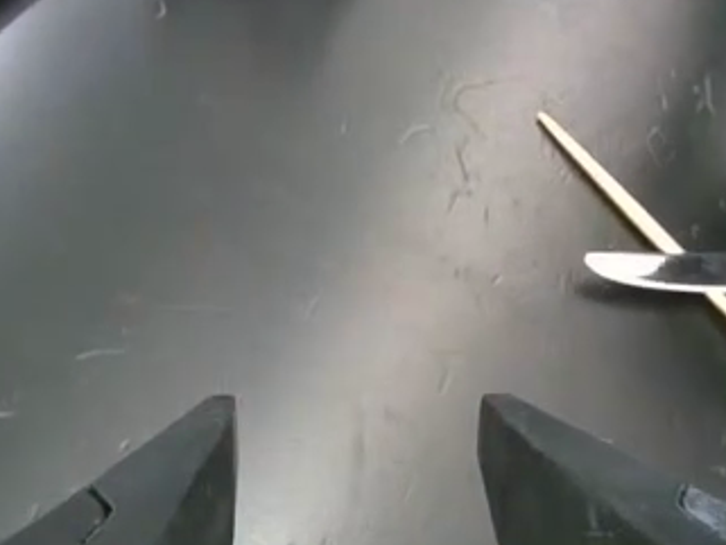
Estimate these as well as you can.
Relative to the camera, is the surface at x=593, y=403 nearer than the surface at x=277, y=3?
Yes.
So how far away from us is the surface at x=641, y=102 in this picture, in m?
0.347 m.
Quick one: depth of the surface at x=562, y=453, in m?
0.085 m.
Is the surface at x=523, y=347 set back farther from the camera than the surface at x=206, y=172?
No.
